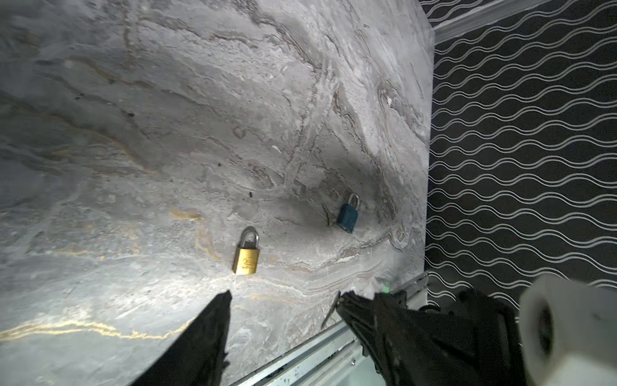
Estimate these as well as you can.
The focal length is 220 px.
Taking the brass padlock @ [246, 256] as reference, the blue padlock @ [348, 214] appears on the right side in the photo.
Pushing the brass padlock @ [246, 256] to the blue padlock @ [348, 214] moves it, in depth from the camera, farther
